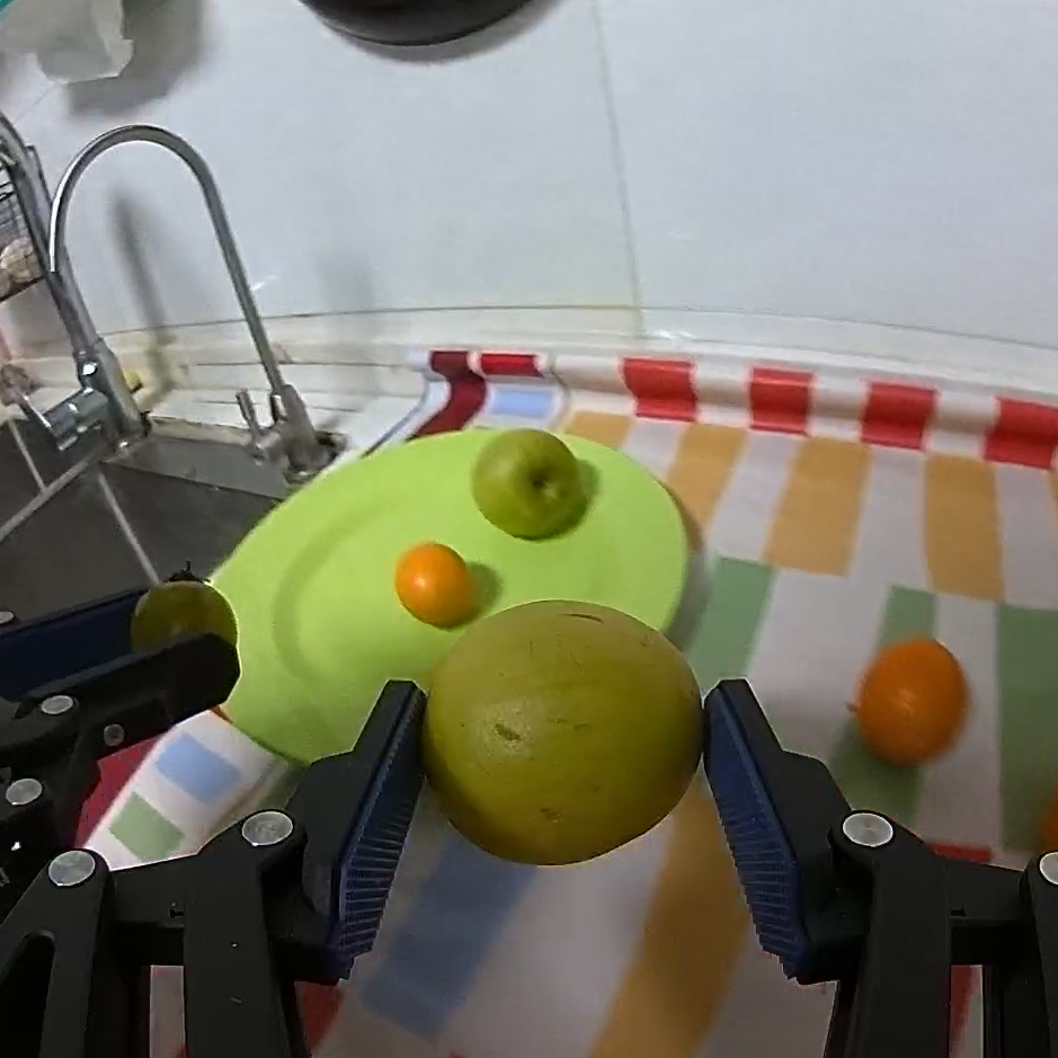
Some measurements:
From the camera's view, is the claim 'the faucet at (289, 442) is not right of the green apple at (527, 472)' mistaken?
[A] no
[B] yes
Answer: [A]
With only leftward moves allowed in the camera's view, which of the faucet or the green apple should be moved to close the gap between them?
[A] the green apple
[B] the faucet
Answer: [A]
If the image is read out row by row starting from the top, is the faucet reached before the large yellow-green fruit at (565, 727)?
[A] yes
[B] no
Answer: [A]
